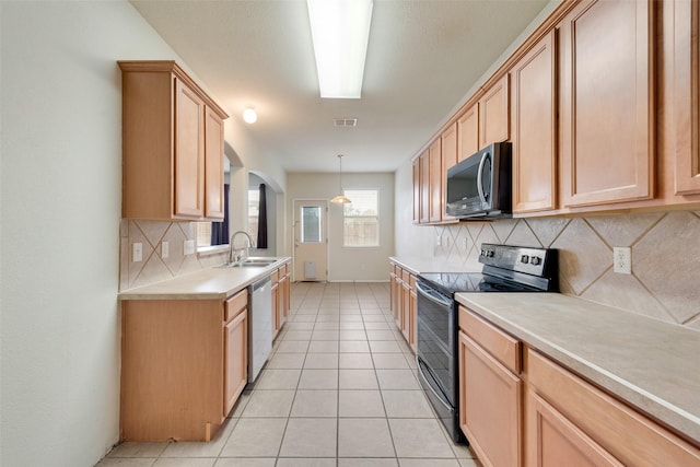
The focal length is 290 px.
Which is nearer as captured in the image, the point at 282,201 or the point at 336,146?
the point at 336,146

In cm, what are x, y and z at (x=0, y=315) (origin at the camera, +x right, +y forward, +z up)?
(-129, 106, -30)

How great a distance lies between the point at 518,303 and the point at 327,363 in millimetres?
1871

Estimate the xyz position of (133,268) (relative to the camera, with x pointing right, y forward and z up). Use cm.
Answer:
(-135, 180, -22)

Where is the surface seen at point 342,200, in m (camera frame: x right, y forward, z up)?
(-0.14, 5.64, 0.64)

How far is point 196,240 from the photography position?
2635 millimetres

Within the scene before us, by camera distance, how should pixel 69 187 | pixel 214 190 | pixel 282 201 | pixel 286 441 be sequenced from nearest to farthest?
pixel 69 187
pixel 286 441
pixel 214 190
pixel 282 201

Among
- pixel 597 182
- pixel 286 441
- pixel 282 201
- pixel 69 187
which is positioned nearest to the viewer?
pixel 597 182

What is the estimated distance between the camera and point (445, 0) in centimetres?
171

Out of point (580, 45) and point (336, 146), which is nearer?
point (580, 45)

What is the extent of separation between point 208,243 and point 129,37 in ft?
7.96

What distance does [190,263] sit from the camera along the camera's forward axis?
8.21 ft

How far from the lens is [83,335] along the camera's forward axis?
4.66 ft

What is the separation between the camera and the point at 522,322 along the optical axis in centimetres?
113

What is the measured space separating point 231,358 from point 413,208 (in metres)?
2.92

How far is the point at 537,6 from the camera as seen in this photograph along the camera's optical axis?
1741 millimetres

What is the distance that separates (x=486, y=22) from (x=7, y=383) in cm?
303

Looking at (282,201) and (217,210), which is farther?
(282,201)

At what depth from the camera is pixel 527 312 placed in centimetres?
126

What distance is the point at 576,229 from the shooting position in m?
1.55

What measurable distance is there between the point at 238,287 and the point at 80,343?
80 centimetres

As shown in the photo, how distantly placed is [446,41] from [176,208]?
2.17 m

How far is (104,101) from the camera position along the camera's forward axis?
1.58 meters
